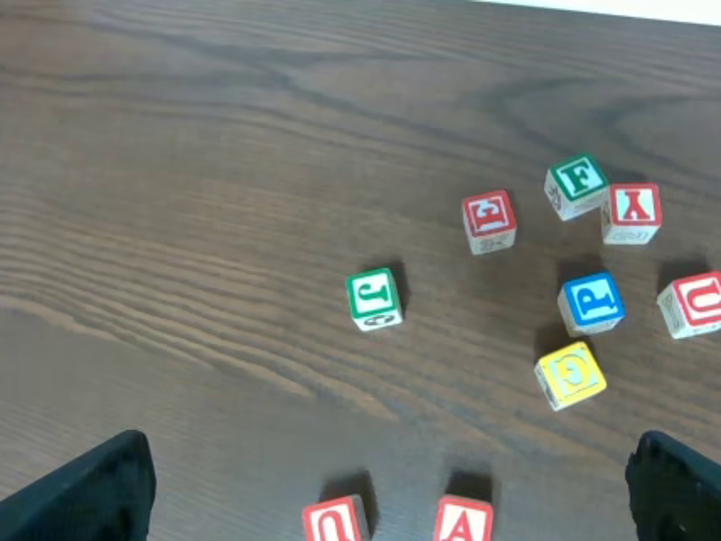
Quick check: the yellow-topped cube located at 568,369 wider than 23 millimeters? Yep
